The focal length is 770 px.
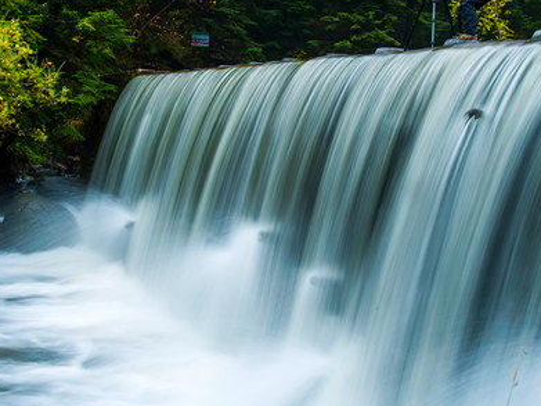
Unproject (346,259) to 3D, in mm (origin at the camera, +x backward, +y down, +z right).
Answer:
(-7858, 579, 786)

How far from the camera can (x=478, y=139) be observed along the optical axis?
21.8 ft

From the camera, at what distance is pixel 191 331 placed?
9286 millimetres

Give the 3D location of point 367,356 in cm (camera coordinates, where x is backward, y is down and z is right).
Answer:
(-665, 132, 84)

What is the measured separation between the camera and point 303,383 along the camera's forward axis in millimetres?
6927

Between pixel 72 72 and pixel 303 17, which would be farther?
pixel 303 17

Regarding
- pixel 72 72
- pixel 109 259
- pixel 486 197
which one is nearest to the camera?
pixel 486 197

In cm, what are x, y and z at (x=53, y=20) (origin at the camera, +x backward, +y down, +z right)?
(-1617, -383, -453)

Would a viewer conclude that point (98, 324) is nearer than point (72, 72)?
Yes

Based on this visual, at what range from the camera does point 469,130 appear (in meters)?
6.80

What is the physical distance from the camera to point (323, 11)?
3360cm

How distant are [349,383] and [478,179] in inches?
80.4

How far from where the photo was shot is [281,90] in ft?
35.8

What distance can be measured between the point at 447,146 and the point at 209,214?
493 centimetres

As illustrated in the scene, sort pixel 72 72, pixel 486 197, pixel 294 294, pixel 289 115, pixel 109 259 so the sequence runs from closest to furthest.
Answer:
pixel 486 197 → pixel 294 294 → pixel 289 115 → pixel 109 259 → pixel 72 72

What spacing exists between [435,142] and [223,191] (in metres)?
4.49

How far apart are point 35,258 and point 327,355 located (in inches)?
277

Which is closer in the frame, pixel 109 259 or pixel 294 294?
pixel 294 294

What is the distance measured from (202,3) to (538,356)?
26.0 meters

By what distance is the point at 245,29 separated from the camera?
100ft

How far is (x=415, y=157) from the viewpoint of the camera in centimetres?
738

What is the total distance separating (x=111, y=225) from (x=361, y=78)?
241 inches

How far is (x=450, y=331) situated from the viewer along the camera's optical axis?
19.4ft
